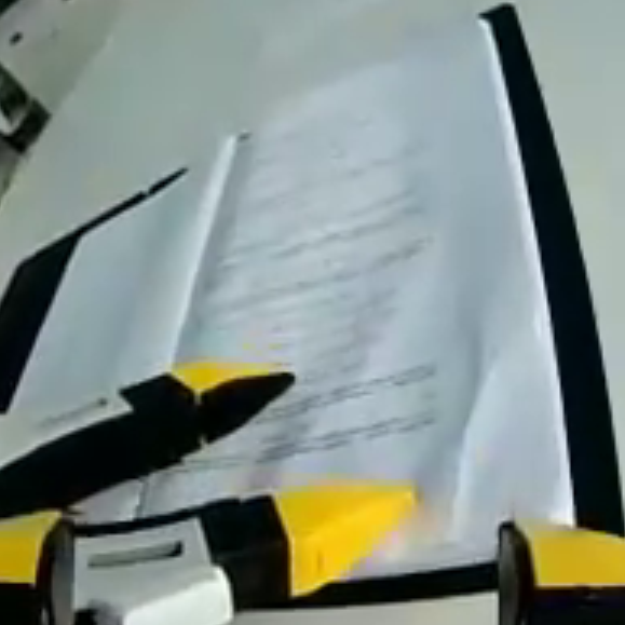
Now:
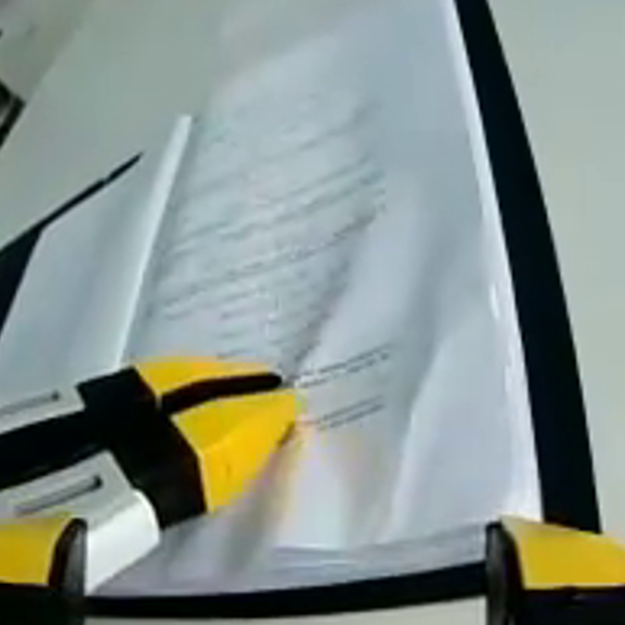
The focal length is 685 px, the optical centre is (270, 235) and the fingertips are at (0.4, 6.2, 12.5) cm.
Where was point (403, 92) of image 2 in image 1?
[446, 128]
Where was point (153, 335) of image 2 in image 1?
[204, 345]
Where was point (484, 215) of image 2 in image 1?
[524, 244]
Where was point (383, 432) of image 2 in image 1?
[435, 443]
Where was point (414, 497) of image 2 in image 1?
[471, 506]
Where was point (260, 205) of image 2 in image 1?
[309, 226]
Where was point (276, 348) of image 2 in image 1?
[324, 360]
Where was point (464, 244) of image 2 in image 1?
[508, 271]
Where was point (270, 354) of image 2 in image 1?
[318, 366]
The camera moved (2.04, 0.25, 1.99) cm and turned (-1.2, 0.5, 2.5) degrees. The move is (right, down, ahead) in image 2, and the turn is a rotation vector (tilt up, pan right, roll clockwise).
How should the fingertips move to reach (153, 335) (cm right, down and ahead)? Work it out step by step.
Same point in image 1: (204, 345)
Lens distortion: small
With the camera's turn undone = (204, 345) rotated by (1.2, -0.5, -2.5) degrees = (203, 333)
Shift in x = 203 - 153 = 50 px
Pixels from centre = 203 - 270 = -67 px
Depth = (focal length · move right - pixels from centre · move ahead) / shift = (685 · 2.04 - (-67) · 1.99) / 50 = (1397.4 - (-133.33)) / 50 = 1530.73 / 50 = 30.6 cm
Right of the camera = (x - centre x) · depth / focal length = (153 - 270) · 30.6 / 685 = -5.2 cm
Down from the camera = (y - centre y) · depth / focal length = (335 - 235) · 30.6 / 685 = 4.5 cm
Offset = (right, down, depth) - fingertips = (-5.2, 4.5, 30.6) - (0.4, 6.2, 12.5) = (-5.6, -1.7, 18.1) cm
Between the fingers? no
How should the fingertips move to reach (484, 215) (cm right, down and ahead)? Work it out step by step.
Same point in image 1: (524, 244)
Lens distortion: too large to triangulate
Depth ≈ 22.4 cm
Right of the camera ≈ 7.2 cm
Down from the camera ≈ -0.7 cm
Offset = (right, down, depth) - fingertips = (7.2, -0.7, 22.4) - (0.4, 6.2, 12.5) = (6.8, -6.9, 9.9) cm
Between the fingers? no
